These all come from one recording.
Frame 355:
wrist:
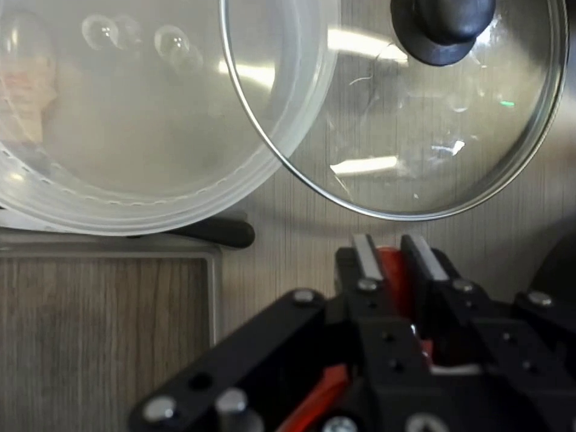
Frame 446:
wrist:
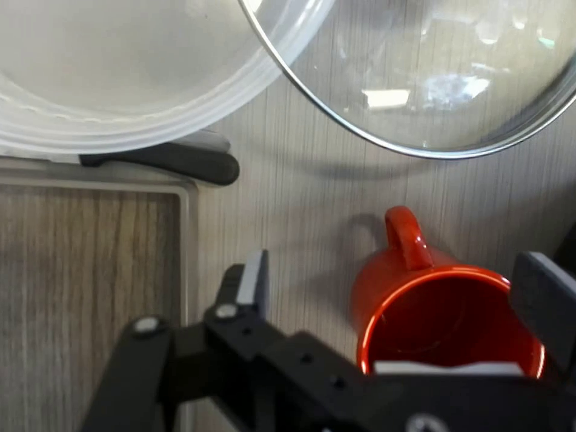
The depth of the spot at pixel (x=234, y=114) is 0.28 meters.
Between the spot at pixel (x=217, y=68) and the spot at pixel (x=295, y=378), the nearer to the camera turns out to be the spot at pixel (x=295, y=378).
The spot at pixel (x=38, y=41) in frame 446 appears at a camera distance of 0.28 meters.
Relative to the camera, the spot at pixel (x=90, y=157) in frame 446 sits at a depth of 0.28 meters.
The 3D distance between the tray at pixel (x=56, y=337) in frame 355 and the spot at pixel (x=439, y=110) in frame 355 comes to 0.35 meters.
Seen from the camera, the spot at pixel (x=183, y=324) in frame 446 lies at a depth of 0.27 meters.
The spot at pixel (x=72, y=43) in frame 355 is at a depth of 0.33 meters.
